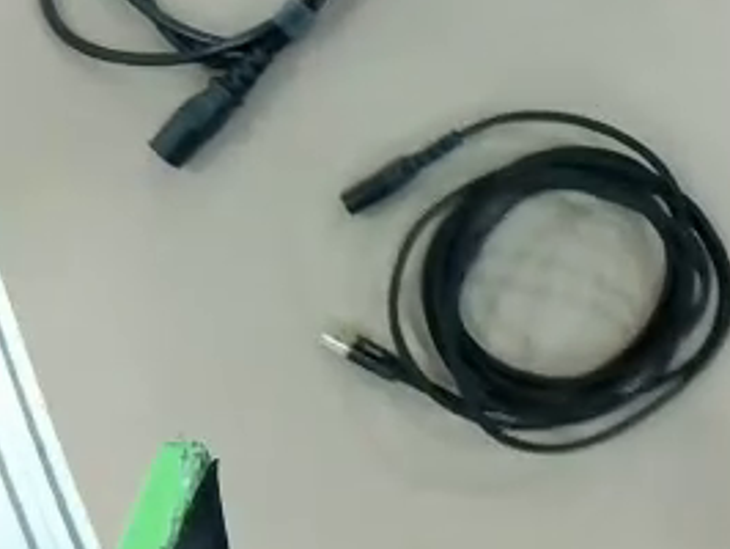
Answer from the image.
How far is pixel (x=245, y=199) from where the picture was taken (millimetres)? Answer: 434
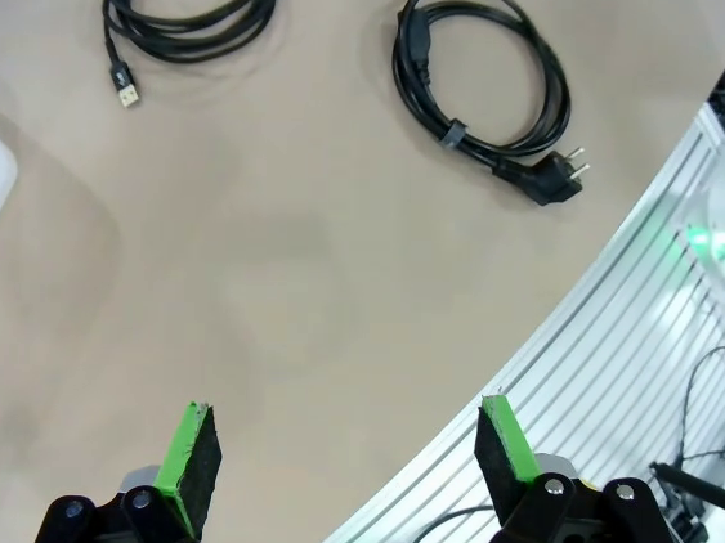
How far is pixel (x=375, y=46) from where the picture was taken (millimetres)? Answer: 326
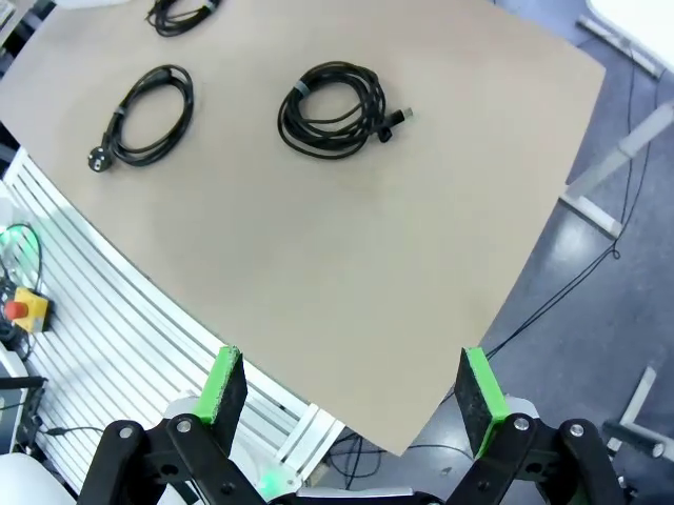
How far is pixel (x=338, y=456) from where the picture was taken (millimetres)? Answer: 1214
